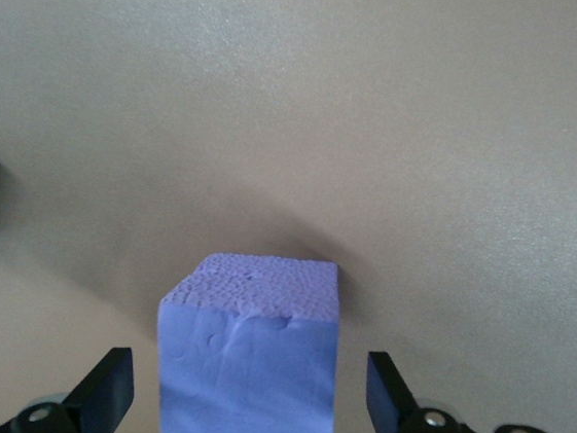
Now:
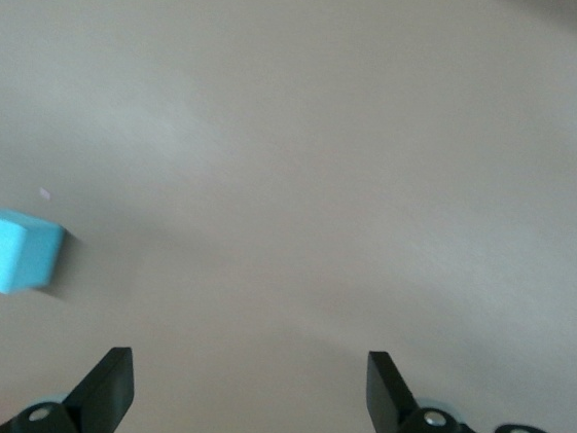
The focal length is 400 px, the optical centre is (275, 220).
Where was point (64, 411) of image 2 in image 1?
on the gripper
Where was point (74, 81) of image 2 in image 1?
out of view
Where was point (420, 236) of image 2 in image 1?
out of view
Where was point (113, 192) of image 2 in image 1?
[82, 82]
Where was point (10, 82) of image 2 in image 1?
out of view
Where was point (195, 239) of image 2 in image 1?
[247, 217]
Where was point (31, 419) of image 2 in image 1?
on the gripper
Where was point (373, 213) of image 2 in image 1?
out of view
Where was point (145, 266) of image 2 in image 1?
[135, 253]
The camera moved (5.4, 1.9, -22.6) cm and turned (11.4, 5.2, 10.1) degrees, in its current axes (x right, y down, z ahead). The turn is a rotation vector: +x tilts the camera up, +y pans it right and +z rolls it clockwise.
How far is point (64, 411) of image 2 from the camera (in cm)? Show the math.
Match in image 1: it moves with the camera, so can't triangulate
Depth by eye ≈ 10.6 cm
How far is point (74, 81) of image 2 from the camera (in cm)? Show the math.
Match in image 1: out of view, so can't triangulate
Depth by eye ≈ 40.2 cm
